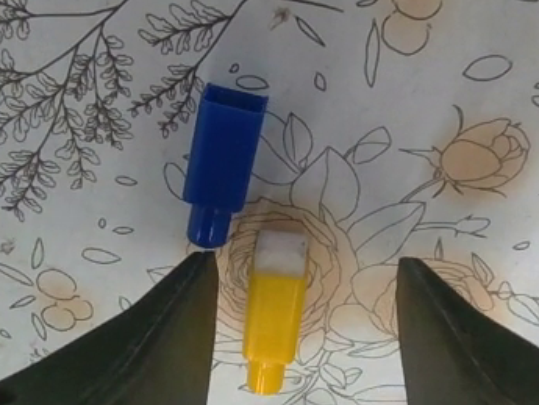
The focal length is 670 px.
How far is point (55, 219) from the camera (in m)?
0.15
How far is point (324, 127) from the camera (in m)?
0.14
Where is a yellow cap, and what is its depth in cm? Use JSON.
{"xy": [264, 371], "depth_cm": 15.8}
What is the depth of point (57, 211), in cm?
15.3
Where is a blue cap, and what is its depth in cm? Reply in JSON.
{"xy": [227, 132], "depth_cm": 13.4}
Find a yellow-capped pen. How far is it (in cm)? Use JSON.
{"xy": [277, 282], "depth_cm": 14.8}
